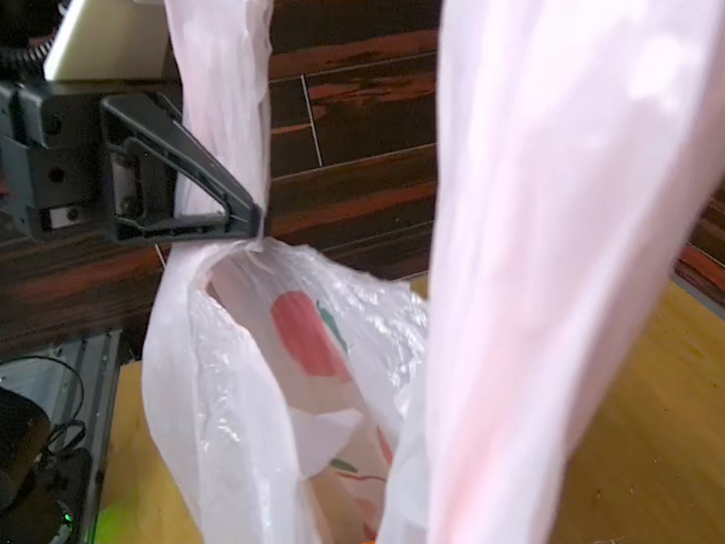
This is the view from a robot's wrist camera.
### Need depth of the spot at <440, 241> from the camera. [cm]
about 7 centimetres

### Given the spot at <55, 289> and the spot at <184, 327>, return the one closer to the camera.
the spot at <184, 327>

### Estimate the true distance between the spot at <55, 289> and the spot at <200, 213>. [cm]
about 58 centimetres

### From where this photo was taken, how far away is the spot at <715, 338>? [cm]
about 57 centimetres

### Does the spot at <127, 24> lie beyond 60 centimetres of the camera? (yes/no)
no

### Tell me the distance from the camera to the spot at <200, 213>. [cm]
about 27 centimetres

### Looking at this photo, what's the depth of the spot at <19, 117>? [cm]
about 26 centimetres

